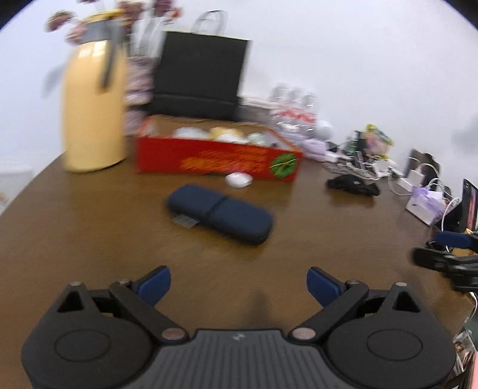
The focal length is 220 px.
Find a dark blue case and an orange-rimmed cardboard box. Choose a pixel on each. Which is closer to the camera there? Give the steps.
Dark blue case: at (248, 223), depth ≈ 25.7 cm
Orange-rimmed cardboard box: at (160, 151), depth ≈ 35.5 cm
Depths: 25.7 < 35.5
Closer: dark blue case
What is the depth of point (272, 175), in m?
0.440
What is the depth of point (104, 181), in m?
0.327
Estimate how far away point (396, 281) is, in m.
0.253
